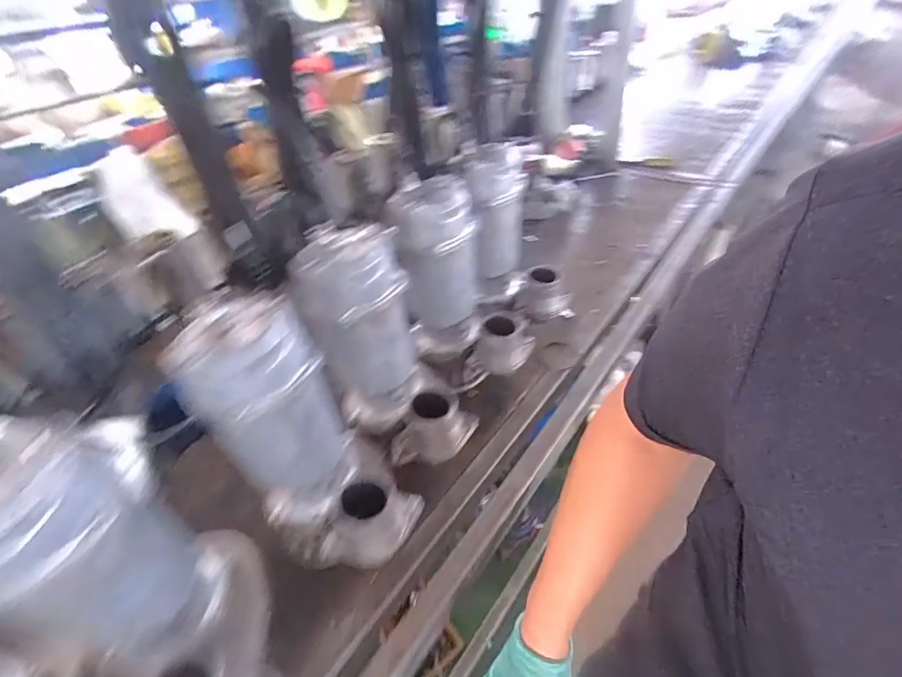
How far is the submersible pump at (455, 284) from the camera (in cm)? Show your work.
Endpoints: (410, 181), (487, 375)
Physical span ≈ 36.2 cm
Span in pixels = sqrt((487 - 410)^2 + (375 - 181)^2) = 209 px
Focal length ≈ 420 px
Depth = focal length * physical span / span in pixels = 420 * 36.2 / 209 = 72.7 cm
